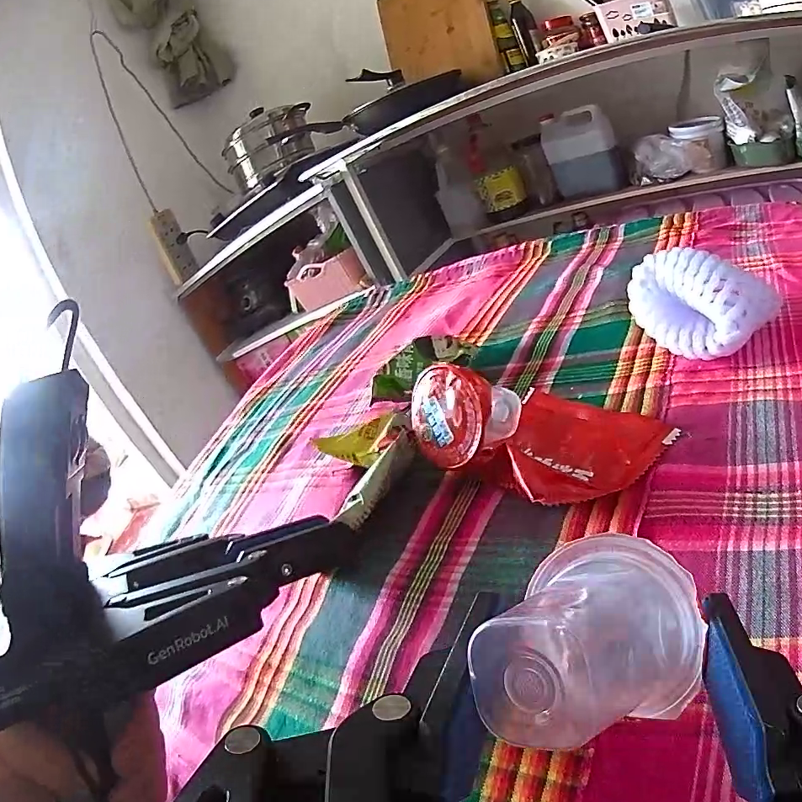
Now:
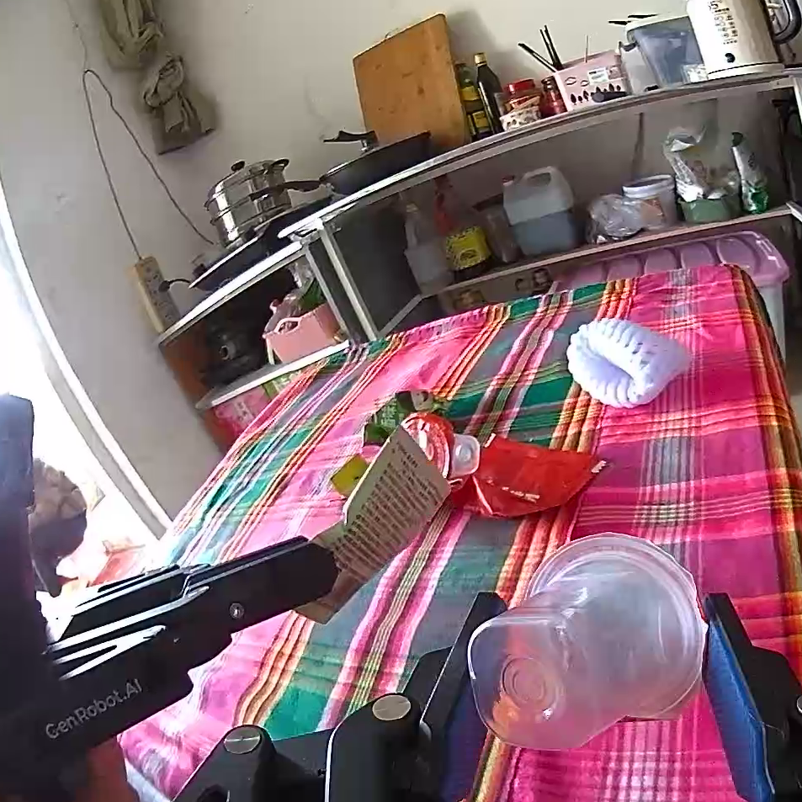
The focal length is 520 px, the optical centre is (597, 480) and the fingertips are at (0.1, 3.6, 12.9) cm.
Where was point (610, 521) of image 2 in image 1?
[691, 513]
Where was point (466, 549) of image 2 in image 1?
[495, 544]
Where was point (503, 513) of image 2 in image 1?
[547, 497]
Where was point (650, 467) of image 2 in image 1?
[739, 439]
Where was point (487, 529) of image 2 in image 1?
[524, 519]
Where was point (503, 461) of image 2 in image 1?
[545, 424]
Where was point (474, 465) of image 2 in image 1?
[510, 428]
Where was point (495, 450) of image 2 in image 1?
[535, 409]
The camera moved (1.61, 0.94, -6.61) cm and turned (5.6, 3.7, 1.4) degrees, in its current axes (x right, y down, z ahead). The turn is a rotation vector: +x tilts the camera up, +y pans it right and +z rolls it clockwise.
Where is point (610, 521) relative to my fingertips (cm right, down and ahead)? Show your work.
Match in image 1: (691, 513)
Lens distortion: small
With the camera's turn undone = (691, 513) rotated by (-5.6, -3.7, -1.4) degrees = (659, 562)
Shift in x = 659 - 610 = 49 px
Pixels from centre = 659 - 597 = 62 px
Depth = (focal length · move right - pixels from centre · move ahead) / shift = (520 · 1.61 - 62 · (-6.61)) / 49 = (837.2 - (-409.82)) / 49 = 1247.02 / 49 = 25.4 cm
Right of the camera = (x - centre x) · depth / focal length = (610 - 597) · 25.4 / 520 = 0.6 cm
Down from the camera = (y - centre y) · depth / focal length = (521 - 480) · 25.4 / 520 = 2.0 cm
Offset = (right, down, depth) - fingertips = (0.6, 2.0, 25.4) - (0.1, 3.6, 12.9) = (0.5, -1.6, 12.5) cm
Between the fingers? no
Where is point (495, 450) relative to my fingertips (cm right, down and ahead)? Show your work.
Match in image 1: (535, 409)
Lens distortion: small
With the camera's turn undone = (535, 409) rotated by (-5.6, -3.7, -1.4) degrees = (500, 462)
Shift in y = 462 - 450 = 12 px
Pixels from centre = 462 - 480 = -18 px
Depth = (focal length · move down - pixels from centre · move ahead) / shift = (520 · 0.94 - (-18) · (-6.61)) / 12 = (488.8 - 118.98) / 12 = 369.82 / 12 = 30.8 cm
Right of the camera = (x - centre x) · depth / focal length = (495 - 597) · 30.8 / 520 = -6.0 cm
Down from the camera = (y - centre y) · depth / focal length = (450 - 480) · 30.8 / 520 = -1.8 cm
Offset = (right, down, depth) - fingertips = (-6.0, -1.8, 30.8) - (0.1, 3.6, 12.9) = (-6.1, -5.4, 17.9) cm
Between the fingers? no
